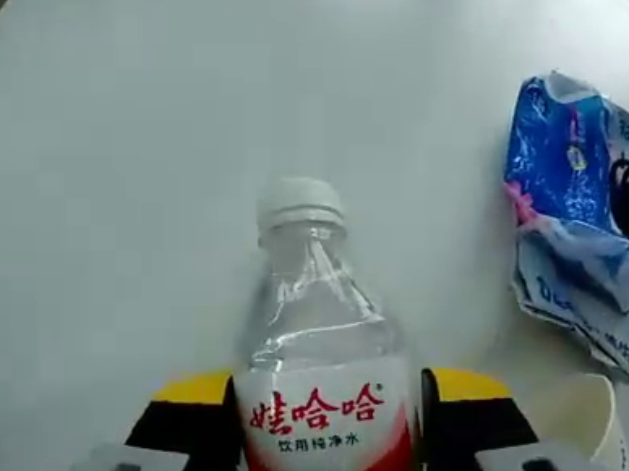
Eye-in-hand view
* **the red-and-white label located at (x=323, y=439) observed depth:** 7.1 cm
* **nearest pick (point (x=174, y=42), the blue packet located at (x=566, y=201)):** the blue packet located at (x=566, y=201)
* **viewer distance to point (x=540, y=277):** 12.8 cm
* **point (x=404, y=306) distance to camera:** 14.3 cm
